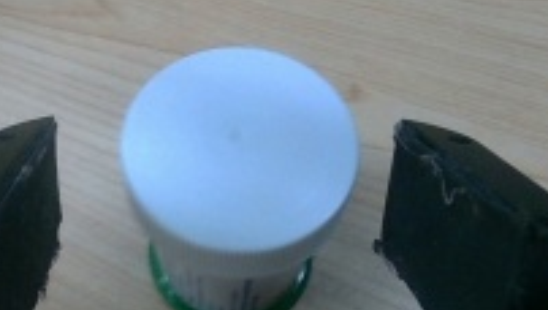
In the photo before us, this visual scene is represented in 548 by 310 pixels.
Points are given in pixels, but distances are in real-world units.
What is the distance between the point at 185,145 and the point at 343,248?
6.5 centimetres

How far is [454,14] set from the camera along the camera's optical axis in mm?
191

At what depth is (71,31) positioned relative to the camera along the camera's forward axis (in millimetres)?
176

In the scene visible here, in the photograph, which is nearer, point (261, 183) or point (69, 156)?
point (261, 183)

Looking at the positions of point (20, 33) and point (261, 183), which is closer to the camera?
point (261, 183)

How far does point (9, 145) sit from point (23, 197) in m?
0.012

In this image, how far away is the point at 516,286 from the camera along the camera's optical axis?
0.247ft

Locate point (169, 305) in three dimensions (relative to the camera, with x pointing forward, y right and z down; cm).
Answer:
(13.8, -2.5, 3.6)

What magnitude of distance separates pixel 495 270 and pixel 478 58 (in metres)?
0.117

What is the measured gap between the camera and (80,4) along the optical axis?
0.182 metres

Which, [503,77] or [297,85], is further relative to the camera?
[503,77]

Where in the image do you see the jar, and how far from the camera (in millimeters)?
(234, 183), 96 millimeters

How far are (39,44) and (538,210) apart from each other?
146 millimetres

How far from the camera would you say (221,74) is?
10.7 centimetres

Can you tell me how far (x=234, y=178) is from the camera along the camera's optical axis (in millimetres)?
97

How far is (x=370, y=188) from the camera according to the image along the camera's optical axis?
159 mm

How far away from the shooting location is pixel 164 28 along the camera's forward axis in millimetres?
179

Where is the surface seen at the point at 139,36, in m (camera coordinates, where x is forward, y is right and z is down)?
(0.177, -0.042, -0.037)
